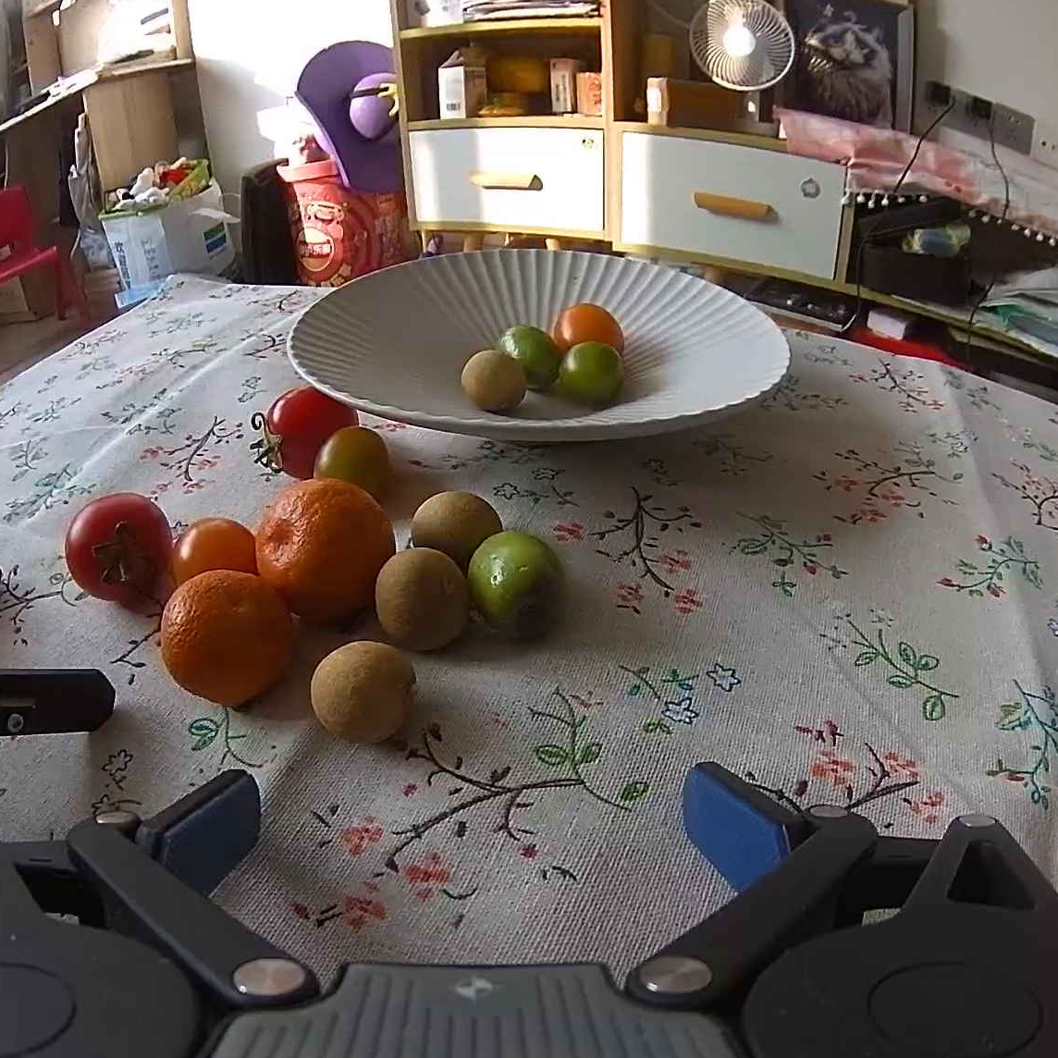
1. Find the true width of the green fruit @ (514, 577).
2.5 cm
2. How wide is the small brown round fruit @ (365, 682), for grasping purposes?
2.4 cm
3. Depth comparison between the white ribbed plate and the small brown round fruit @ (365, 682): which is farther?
The white ribbed plate
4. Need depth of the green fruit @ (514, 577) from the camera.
17.2 cm
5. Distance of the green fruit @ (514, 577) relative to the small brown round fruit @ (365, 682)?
4.6 cm
